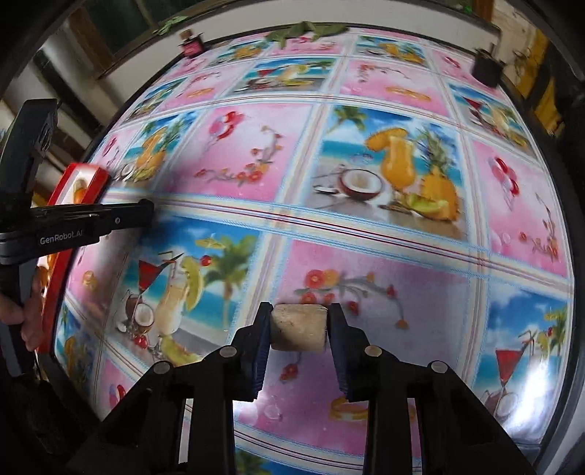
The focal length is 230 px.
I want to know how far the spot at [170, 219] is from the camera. 0.174 meters.
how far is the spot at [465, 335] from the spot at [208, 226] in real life 0.200 meters.
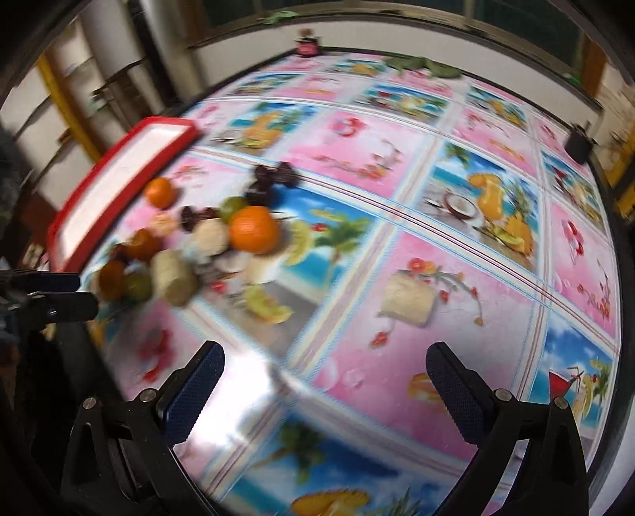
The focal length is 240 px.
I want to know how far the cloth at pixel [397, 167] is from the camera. 0.211 meters.
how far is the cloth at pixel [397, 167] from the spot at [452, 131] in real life 0.119 meters.
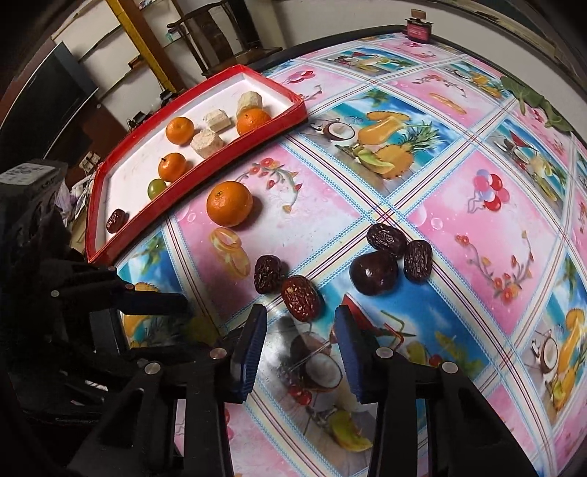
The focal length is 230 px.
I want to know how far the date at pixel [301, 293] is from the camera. 0.132 meters.
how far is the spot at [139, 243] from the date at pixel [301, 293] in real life 0.193 meters.
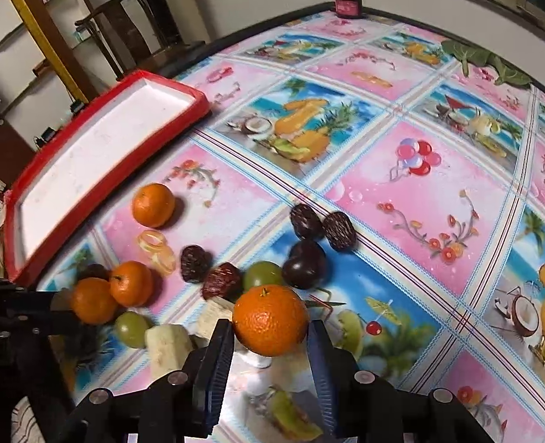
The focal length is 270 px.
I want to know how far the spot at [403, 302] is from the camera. 0.148 meters.
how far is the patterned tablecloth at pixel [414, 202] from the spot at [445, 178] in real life 0.043 meters.
